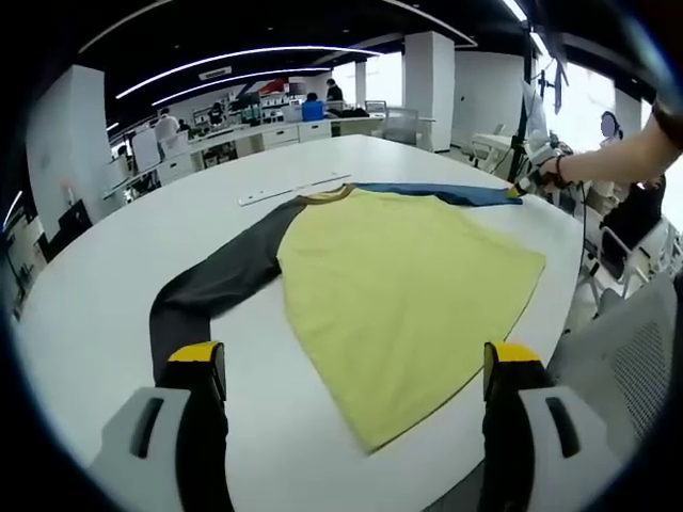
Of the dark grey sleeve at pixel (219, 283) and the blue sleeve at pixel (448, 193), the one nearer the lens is the dark grey sleeve.
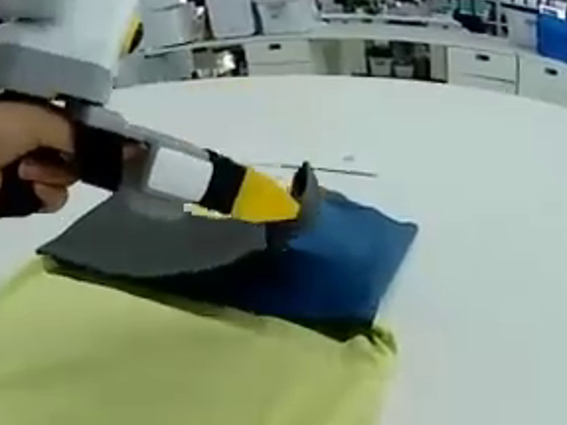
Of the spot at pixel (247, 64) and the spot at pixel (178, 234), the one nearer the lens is the spot at pixel (178, 234).
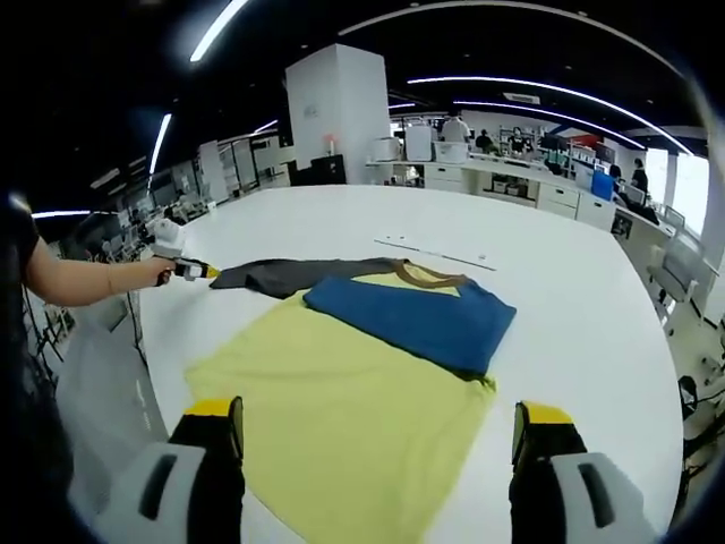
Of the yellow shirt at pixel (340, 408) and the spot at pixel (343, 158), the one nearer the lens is the yellow shirt at pixel (340, 408).
